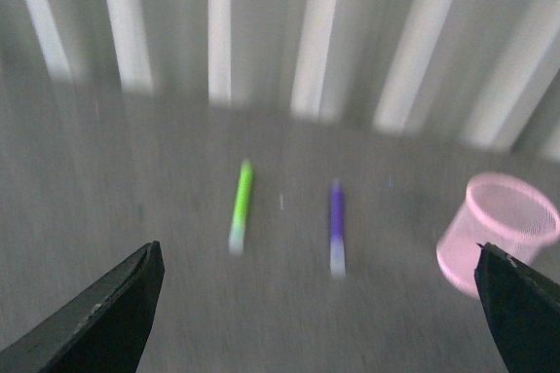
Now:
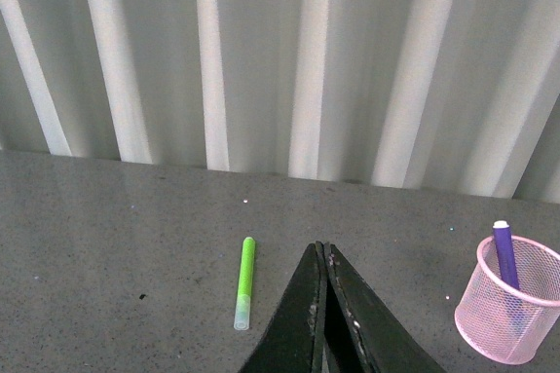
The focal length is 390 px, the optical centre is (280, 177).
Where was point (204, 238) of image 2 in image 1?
[202, 163]
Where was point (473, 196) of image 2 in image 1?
[471, 144]
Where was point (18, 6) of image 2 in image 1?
out of view
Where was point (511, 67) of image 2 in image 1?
[530, 12]
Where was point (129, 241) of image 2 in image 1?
[128, 160]
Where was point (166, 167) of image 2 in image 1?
[166, 91]
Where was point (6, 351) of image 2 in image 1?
[10, 252]
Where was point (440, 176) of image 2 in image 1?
[441, 122]
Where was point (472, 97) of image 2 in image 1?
[485, 42]
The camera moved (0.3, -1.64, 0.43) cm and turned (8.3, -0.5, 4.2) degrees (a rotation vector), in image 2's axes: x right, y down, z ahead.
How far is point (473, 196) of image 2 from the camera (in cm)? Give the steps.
In image 1: (471, 144)
Lens distortion: small
With the camera's turn undone = (471, 144) rotated by (-8.3, 0.5, -4.2) degrees = (474, 186)
Disparity in y = 186 − 196 = -10 px
Pixels from centre = 186 − 177 = 9 px
Depth = (focal length × move down − pixels from centre × move ahead) ÷ disparity = (390 × (-1.64) − 9 × 0.43) ÷ (-10) = (-639.6 − 3.87) ÷ (-10) = -643.47 ÷ (-10) = 64.3 cm
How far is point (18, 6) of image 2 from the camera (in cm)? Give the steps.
In image 1: out of view, so can't triangulate
Depth by eye ≈ 53.7 cm
